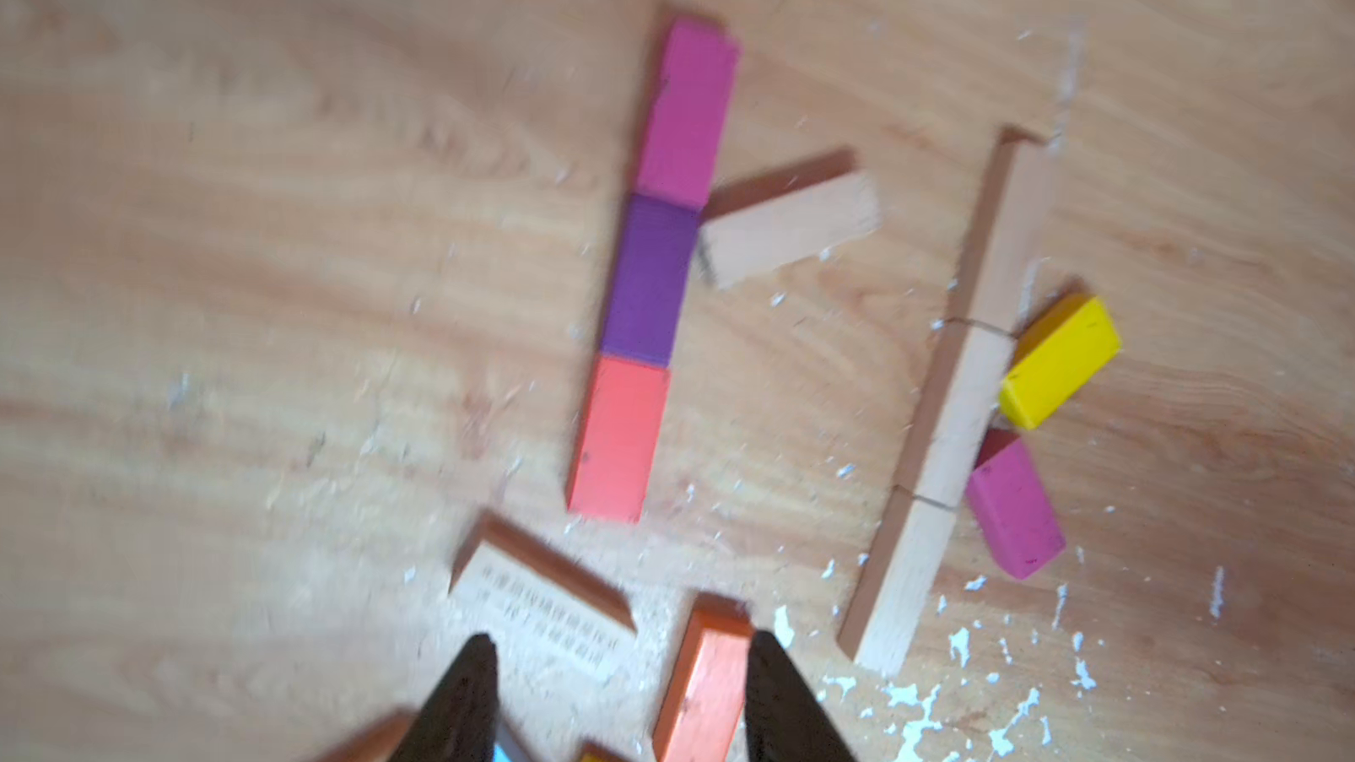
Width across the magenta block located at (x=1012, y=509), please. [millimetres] Just about 33 millimetres.
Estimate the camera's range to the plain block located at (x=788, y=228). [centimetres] Maybe 22.7 centimetres.
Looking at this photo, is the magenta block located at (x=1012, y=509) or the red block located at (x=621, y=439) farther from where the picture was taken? The more distant is the magenta block.
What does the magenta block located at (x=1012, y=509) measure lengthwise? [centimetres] 6.3 centimetres end to end.
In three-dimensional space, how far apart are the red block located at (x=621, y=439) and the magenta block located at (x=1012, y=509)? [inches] Around 7.3 inches, point to point.
